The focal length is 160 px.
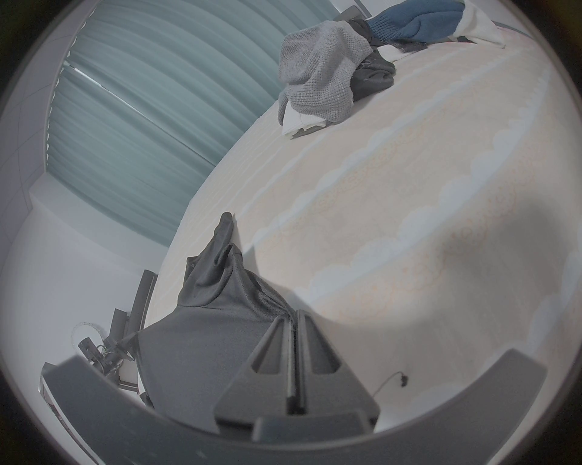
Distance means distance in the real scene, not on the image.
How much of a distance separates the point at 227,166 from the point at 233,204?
1.490 feet

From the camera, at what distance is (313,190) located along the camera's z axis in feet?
0.441

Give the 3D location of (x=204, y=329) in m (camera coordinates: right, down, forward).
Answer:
(-0.087, 0.098, 0.130)

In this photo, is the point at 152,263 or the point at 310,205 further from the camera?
the point at 152,263

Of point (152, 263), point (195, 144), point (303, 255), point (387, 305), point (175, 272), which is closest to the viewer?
point (387, 305)

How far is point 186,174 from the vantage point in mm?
1325

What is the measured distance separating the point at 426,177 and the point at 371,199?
0.121 feet

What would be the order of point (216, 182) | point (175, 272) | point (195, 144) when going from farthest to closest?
point (195, 144) > point (216, 182) > point (175, 272)

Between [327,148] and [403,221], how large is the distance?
115 millimetres

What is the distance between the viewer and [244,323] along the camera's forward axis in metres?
0.106

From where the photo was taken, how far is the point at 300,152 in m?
0.186

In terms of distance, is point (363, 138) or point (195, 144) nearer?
point (363, 138)

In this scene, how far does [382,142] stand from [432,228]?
0.272 ft

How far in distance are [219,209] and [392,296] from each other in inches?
13.54

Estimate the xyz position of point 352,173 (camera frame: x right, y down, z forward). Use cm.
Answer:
(4.8, -4.6, 11.2)

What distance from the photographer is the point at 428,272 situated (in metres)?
0.055

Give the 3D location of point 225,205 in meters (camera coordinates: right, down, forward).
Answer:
(-0.133, -0.056, 0.305)

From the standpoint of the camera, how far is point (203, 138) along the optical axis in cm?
111.9

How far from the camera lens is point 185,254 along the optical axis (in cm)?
38.6

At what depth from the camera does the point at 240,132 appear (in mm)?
1142

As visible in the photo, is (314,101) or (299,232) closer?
(299,232)

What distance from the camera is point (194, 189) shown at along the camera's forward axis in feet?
4.784

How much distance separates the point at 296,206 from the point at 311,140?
0.350ft
